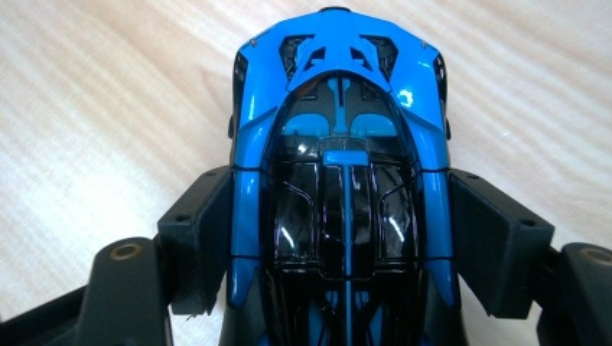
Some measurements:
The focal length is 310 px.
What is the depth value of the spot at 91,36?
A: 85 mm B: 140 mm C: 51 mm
B: 140 mm
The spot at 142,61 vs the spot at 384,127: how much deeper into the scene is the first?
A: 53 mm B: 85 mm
A: 53 mm
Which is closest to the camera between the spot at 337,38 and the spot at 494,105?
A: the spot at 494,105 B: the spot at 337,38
B: the spot at 337,38
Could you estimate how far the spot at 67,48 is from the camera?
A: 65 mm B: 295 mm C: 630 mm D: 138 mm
D: 138 mm
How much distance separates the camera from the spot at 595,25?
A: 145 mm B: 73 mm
A: 145 mm
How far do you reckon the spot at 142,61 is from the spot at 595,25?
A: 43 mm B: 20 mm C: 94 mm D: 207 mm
D: 207 mm
